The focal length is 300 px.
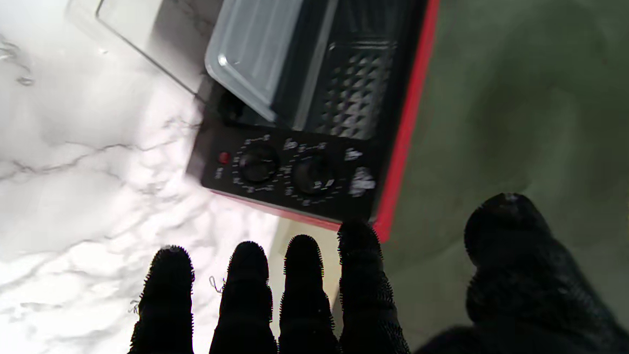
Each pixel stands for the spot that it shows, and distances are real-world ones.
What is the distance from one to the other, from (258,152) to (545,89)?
0.668 metres

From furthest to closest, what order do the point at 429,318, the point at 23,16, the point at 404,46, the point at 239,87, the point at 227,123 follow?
the point at 429,318
the point at 227,123
the point at 404,46
the point at 239,87
the point at 23,16

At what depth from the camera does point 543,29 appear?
69.0cm

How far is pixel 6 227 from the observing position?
16.8 centimetres

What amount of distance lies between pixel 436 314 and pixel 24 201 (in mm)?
589

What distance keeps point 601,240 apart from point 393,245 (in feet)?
1.143

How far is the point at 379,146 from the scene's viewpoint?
0.251 metres

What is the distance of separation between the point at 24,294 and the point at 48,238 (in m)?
0.039

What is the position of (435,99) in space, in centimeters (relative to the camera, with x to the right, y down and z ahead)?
(28.2, -18.1, 71.1)

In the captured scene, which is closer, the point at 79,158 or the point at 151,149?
the point at 79,158

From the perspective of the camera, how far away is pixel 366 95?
0.474 meters

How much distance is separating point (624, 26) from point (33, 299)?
102.4 centimetres

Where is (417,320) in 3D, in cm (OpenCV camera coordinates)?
(18.7, 26.2, 53.7)

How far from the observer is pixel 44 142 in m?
0.180

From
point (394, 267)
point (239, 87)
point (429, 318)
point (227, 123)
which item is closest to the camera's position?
point (239, 87)

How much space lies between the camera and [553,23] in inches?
27.11

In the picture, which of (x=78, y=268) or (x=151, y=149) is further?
(x=151, y=149)

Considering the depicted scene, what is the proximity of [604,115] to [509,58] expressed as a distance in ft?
0.716

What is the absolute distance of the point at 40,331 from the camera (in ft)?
0.638

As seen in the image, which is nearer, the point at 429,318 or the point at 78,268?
the point at 78,268

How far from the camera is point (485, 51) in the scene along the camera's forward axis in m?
0.718

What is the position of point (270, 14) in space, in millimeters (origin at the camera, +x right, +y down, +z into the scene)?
(-40, -150, 275)

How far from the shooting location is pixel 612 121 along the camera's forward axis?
1.905ft
